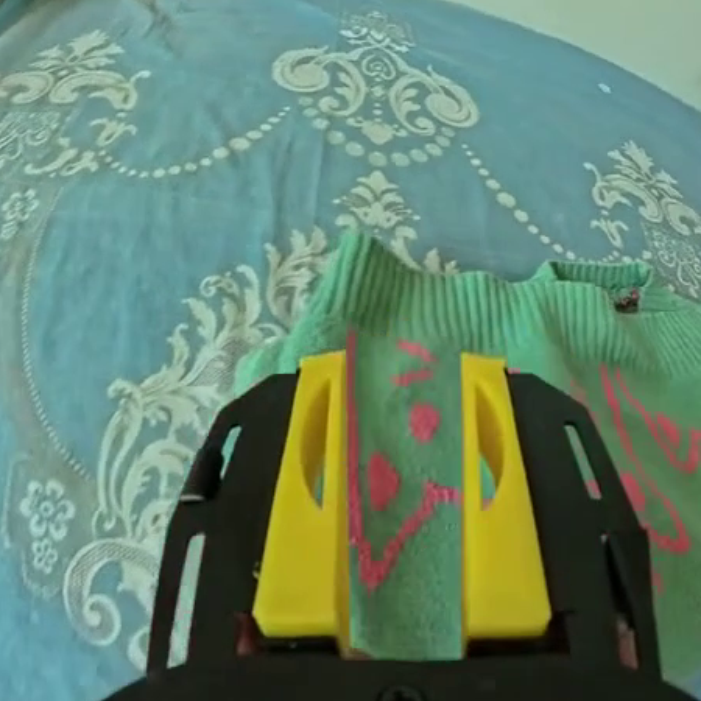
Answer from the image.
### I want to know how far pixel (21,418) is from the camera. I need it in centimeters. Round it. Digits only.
28

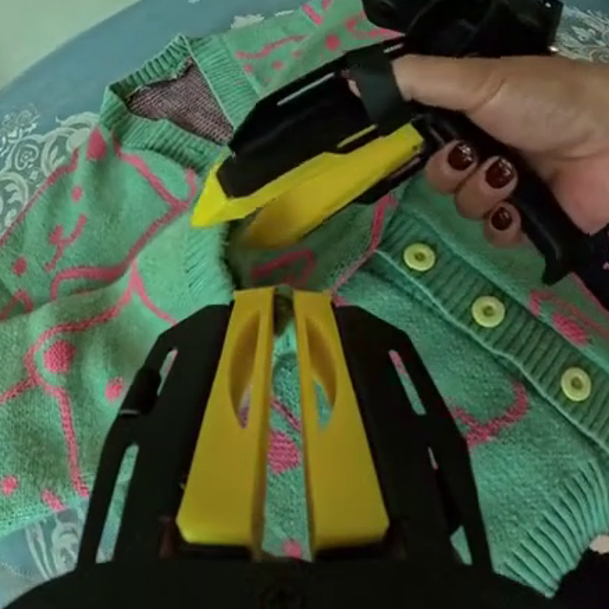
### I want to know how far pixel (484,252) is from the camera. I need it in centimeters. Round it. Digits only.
32

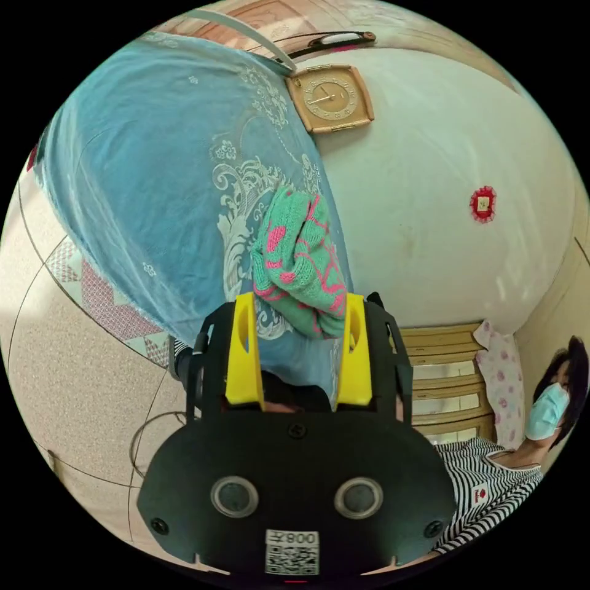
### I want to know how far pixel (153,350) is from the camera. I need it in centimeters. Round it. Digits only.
57

